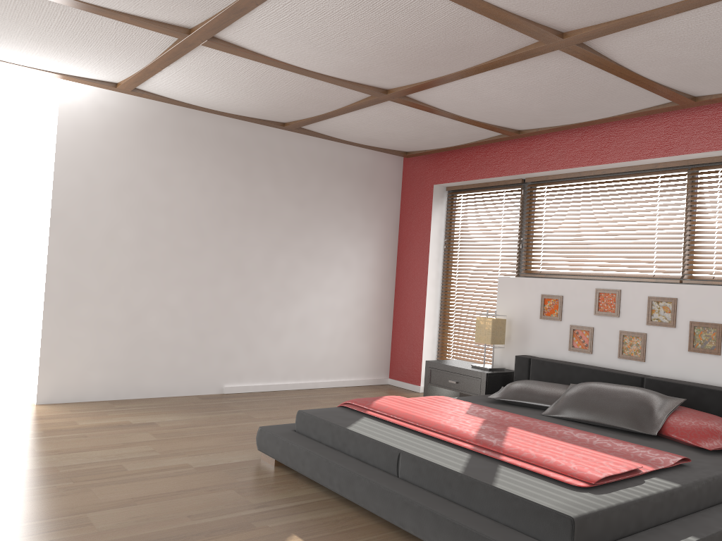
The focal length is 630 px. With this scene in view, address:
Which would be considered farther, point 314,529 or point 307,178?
point 307,178

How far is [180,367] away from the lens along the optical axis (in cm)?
530

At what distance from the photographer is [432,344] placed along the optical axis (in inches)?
251

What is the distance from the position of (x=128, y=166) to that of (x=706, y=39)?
4058mm

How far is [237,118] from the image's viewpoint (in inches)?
205

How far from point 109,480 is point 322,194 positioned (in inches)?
142

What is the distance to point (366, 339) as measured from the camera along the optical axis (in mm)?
6491

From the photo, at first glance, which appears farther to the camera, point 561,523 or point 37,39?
point 37,39

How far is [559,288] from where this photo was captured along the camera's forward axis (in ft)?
16.2

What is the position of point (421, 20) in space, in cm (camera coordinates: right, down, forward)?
(29, -120, 300)

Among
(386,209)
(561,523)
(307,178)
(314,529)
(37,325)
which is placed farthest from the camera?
(386,209)

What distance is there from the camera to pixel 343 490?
295cm

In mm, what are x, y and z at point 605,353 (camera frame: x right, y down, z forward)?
(1795, 609, 4593)

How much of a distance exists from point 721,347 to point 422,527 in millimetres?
2556

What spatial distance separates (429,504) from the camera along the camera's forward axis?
8.37ft

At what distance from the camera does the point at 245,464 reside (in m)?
3.53

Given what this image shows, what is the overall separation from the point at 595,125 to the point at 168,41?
10.6ft

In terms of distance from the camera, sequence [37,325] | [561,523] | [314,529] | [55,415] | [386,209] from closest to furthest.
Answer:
1. [561,523]
2. [314,529]
3. [55,415]
4. [37,325]
5. [386,209]

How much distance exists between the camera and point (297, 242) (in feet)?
19.6

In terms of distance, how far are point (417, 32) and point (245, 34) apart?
37.3 inches

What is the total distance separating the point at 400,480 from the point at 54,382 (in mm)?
3125

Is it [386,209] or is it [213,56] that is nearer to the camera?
[213,56]

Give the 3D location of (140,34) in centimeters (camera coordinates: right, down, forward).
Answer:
(-123, -132, 350)
